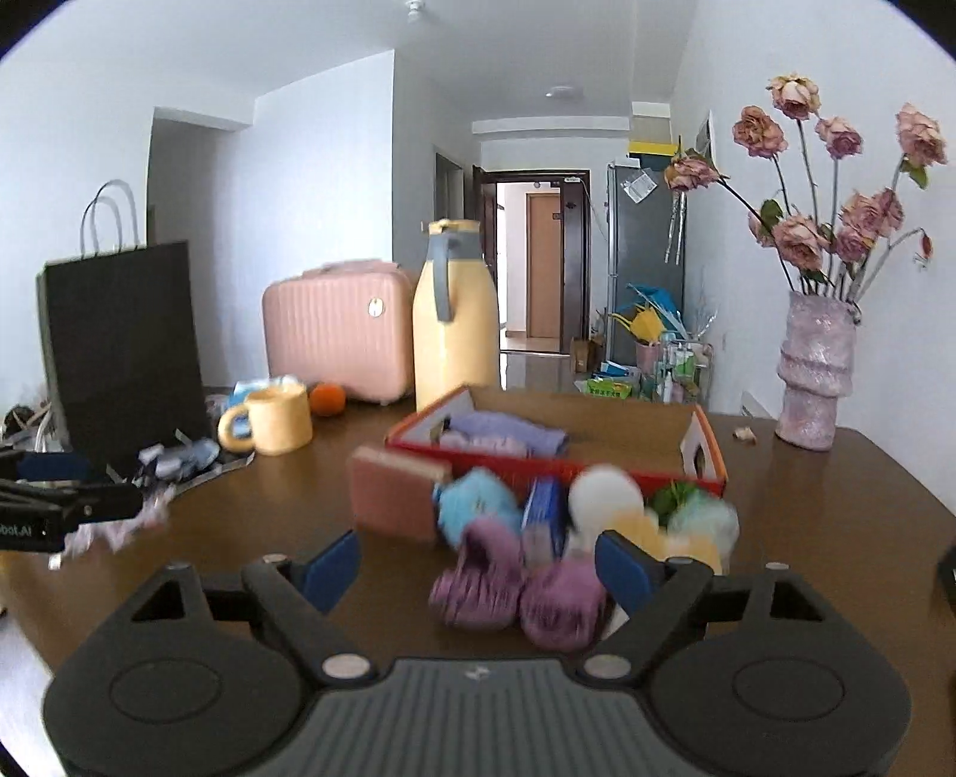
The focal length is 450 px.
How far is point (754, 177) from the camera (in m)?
1.20
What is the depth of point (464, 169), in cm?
384.0
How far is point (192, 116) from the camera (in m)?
2.17
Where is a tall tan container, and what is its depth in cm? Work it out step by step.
Pixel: (456, 333)
Edge pixels: (413, 315), (497, 312)
Span in the image = sqrt((497 - 413)^2 + (315 - 312)^2) = 84 px
Actual span: about 12.9 cm
Distance = focal length * actual span / span in the image = 450 * 12.9 / 84 = 69.1 cm
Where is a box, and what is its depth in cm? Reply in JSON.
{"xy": [662, 443], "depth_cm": 56.4}
